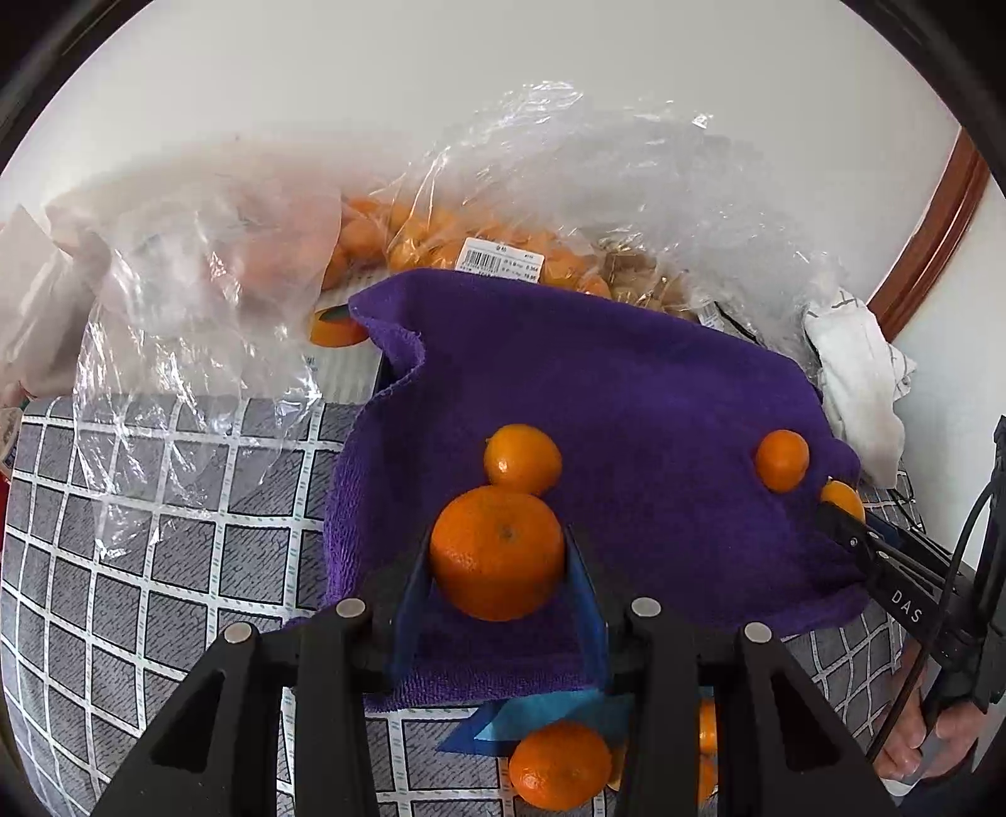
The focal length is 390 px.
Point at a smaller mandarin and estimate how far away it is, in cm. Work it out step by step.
Location: (522, 459)
Endpoints: (485, 451), (561, 467)
Apparent span = sqrt((561 - 485)^2 + (467 - 451)^2) = 78 px
Actual span ≈ 3.4 cm
Distance from the camera = focal length * actual span / apparent span = 390 * 3.4 / 78 = 17.0 cm
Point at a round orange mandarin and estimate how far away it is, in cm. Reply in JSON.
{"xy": [497, 553], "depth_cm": 10.1}
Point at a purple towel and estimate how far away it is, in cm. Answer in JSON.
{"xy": [616, 377], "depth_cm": 23.8}
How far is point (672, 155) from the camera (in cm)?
23.8
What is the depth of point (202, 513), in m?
0.141
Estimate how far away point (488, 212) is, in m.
0.248
